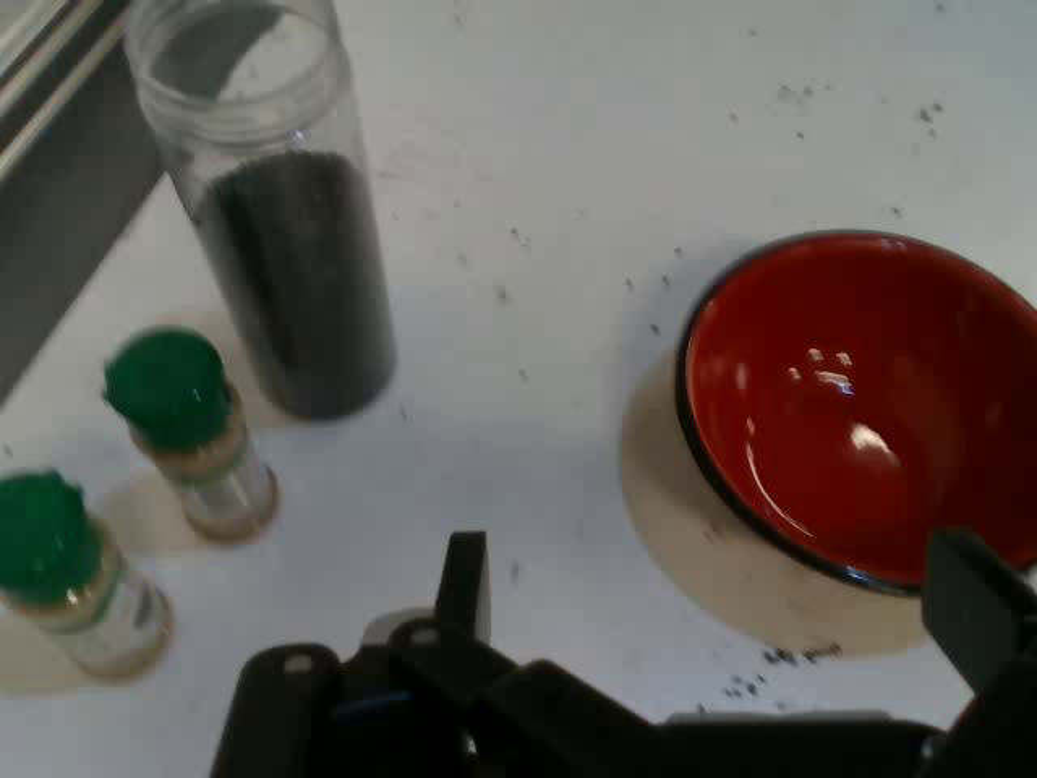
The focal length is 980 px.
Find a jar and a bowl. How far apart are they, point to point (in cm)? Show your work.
Jar: pixel (285, 245), depth ≈ 31.9 cm
Bowl: pixel (859, 406), depth ≈ 42.7 cm
Difference in the image plane ≈ 23.0 cm
Depth difference = 42.7 - 31.9 = 10.8 cm
Total distance = sqrt(difference in the image plane^2 + depth difference^2) = sqrt(23.0^2 + 10.8^2) = 25.4 cm
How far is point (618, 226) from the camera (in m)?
0.484
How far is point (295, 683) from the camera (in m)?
0.121
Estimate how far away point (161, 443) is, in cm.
32.7
